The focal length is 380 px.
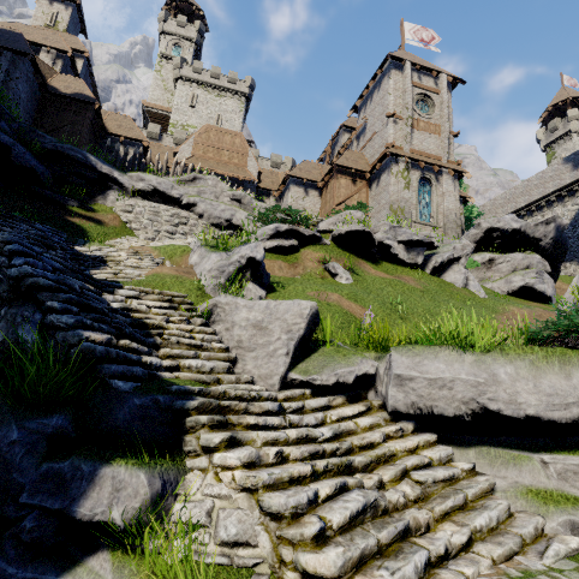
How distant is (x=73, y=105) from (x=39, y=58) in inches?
184

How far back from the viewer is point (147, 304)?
803 centimetres

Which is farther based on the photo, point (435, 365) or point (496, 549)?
point (435, 365)

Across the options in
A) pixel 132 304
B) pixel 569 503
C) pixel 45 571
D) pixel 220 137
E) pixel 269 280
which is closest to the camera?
pixel 45 571

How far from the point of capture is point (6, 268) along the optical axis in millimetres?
6018

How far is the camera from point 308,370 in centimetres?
695

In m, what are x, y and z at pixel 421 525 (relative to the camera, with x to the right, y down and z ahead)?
(1.50, 2.68, 4.44)

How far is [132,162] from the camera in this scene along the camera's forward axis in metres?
22.2

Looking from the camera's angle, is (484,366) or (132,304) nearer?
(484,366)

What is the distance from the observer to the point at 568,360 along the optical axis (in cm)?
578

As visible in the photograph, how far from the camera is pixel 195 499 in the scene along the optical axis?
402 centimetres

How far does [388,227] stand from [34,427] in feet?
51.4

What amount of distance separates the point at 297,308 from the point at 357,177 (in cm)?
2559

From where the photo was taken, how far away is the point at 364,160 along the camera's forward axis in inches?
1267

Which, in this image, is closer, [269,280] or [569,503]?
[569,503]

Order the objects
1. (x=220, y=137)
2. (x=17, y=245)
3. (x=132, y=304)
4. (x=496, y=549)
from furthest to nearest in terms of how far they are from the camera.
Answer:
(x=220, y=137)
(x=132, y=304)
(x=17, y=245)
(x=496, y=549)

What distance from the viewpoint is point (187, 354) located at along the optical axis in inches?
265

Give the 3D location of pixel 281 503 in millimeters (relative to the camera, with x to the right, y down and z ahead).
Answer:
(-72, 1968, 3586)

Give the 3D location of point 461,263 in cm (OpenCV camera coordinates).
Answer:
(805, -124, 1793)

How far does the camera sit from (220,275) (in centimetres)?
1009

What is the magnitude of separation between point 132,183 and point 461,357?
18.6 metres

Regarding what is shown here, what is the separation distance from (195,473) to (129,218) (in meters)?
17.1

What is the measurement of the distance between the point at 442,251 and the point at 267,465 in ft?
51.4
